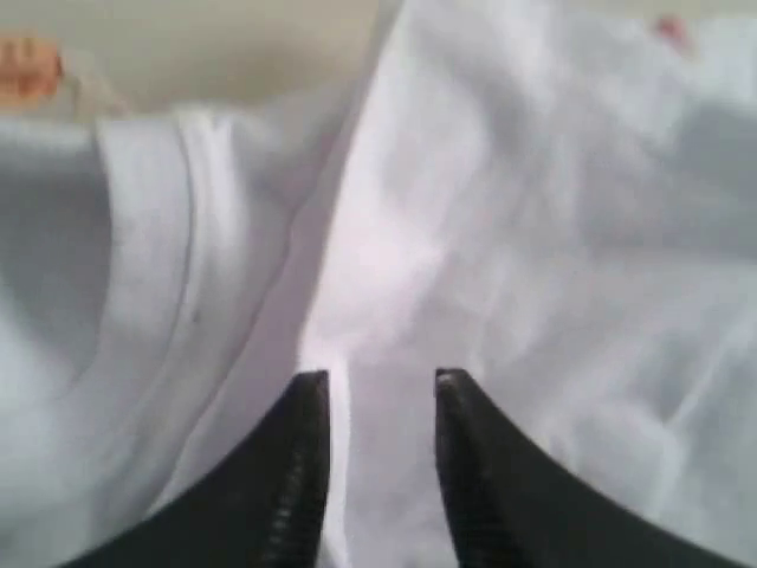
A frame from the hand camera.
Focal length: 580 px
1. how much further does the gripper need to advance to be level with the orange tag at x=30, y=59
Roughly 10.0 centimeters ahead of the tips.
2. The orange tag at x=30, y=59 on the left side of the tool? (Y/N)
Y
